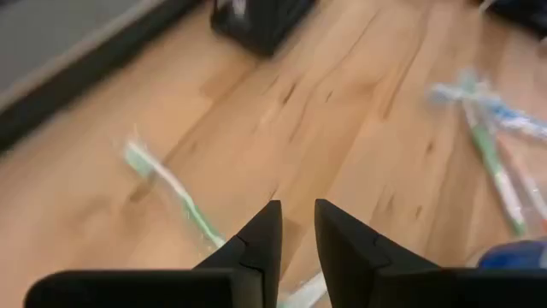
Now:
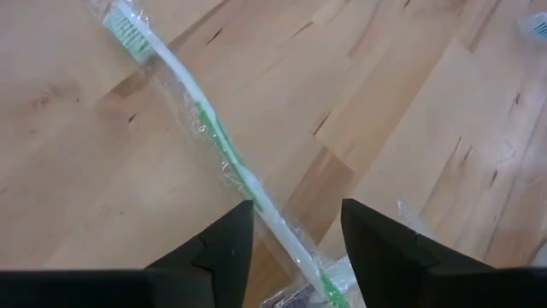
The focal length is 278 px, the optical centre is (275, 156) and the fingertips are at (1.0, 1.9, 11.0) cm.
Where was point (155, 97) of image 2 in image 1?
[155, 198]
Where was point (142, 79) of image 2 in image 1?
[147, 188]
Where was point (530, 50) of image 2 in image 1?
[433, 110]
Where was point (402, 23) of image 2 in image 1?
[327, 110]
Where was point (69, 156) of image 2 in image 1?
[103, 245]
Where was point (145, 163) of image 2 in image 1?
[151, 243]
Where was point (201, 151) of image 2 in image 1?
[186, 229]
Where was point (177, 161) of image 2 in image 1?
[170, 239]
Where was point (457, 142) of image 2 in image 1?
[382, 190]
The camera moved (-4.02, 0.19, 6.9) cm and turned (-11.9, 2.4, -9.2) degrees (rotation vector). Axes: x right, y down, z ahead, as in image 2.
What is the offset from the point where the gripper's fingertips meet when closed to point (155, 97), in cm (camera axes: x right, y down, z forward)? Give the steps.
Match in image 1: (155, 198)
Lens distortion: small
Corrected for the turn = (155, 198) rotated by (11.9, -2.4, 9.2) degrees = (141, 119)
Shift in y = 119 - 97 = 22 px
Pixels from centre = 119 - 156 = -37 px
Depth = (focal length × move down - pixels from centre × move ahead) / shift = (278 × 0.19 - (-37) × 6.9) / 22 = (52.82 - (-255.3)) / 22 = 308.12 / 22 = 14.0 cm
Right of the camera = (x - centre x) × depth / focal length = (155 - 275) × 14.0 / 278 = -6.0 cm
Down from the camera = (y - centre y) × depth / focal length = (97 - 156) × 14.0 / 278 = -3.0 cm
Offset = (right, down, depth) - fingertips = (-6.0, -3.0, 14.0) - (1.0, 1.9, 11.0) = (-7.0, -4.9, 3.0) cm
Between the fingers? no
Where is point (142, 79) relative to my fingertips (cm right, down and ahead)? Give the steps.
Match in image 1: (147, 188)
Lens distortion: small
Corrected for the turn = (147, 188) rotated by (11.9, -2.4, 9.2) degrees = (133, 108)
Shift in y = 108 - 79 = 29 px
Pixels from centre = 108 - 156 = -48 px
Depth = (focal length × move down - pixels from centre × move ahead) / shift = (278 × 0.19 - (-48) × 6.9) / 29 = (52.82 - (-331.2)) / 29 = 384.02 / 29 = 13.2 cm
Right of the camera = (x - centre x) × depth / focal length = (142 - 275) × 13.2 / 278 = -6.3 cm
Down from the camera = (y - centre y) × depth / focal length = (79 - 156) × 13.2 / 278 = -3.7 cm
Offset = (right, down, depth) - fingertips = (-6.3, -3.7, 13.2) - (1.0, 1.9, 11.0) = (-7.3, -5.6, 2.2) cm
Between the fingers? no
